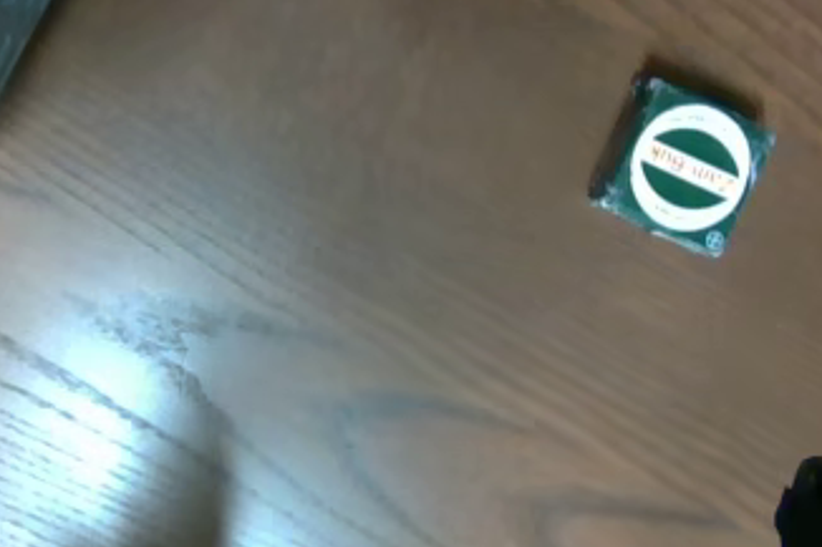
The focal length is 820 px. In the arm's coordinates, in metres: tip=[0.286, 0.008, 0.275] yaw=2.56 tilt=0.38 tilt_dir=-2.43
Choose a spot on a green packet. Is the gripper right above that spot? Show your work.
Green packet: pixel (679, 175)
Spot straight below the gripper: (307, 234)
Error right in the image ~ 0.162 m
Error up in the image ~ 0.031 m
Image right, in the arm's axes = (cos(yaw), sin(yaw)) = (cos(2.56), sin(2.56)) = (-0.836, 0.549)
Image up, in the arm's axes = (-sin(yaw), cos(yaw)) = (-0.549, -0.836)
Move = error right * image right + error up * image up = 0.162 * (-0.836, 0.549) + 0.031 * (-0.549, -0.836) = (-0.152, 0.063) m
New position = tip + move = (0.286, 0.008) + (-0.152, 0.063) = (0.134, 0.071) m
Distance to move = sqrt((-0.152)**2 + 0.063**2) = 0.165 m
Lined up (within 0.02 m)? 0.165 >= 0.02, so no
